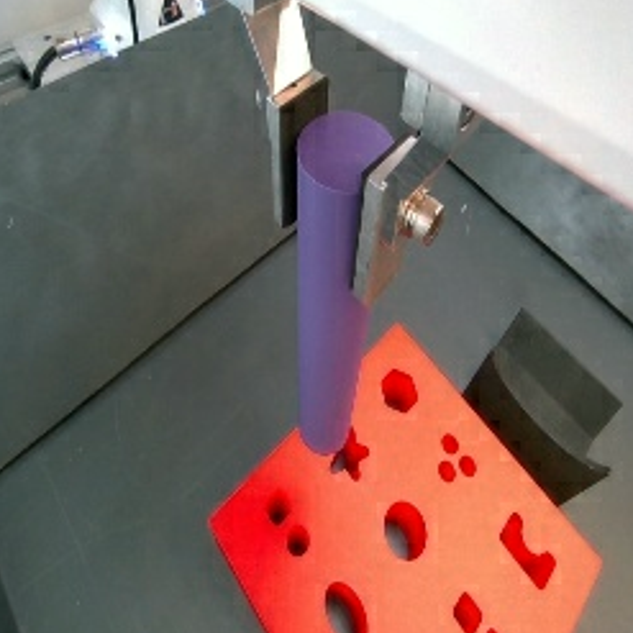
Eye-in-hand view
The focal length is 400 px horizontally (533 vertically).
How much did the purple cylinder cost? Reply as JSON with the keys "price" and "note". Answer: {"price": null, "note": "The photo does not show what the purple cylinder cost."}
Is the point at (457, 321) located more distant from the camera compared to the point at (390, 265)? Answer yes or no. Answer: yes
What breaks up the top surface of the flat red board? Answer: It has holes of several different shapes cut into it, including round, oval and star-like ones.
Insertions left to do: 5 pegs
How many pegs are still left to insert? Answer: There are 5 pegs left to insert.
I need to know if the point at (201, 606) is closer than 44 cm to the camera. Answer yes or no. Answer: yes
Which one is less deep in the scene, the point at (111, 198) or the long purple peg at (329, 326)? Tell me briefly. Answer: Should be the long purple peg at (329, 326).
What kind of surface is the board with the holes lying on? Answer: It is lying on a plain, dark grey flat surface.
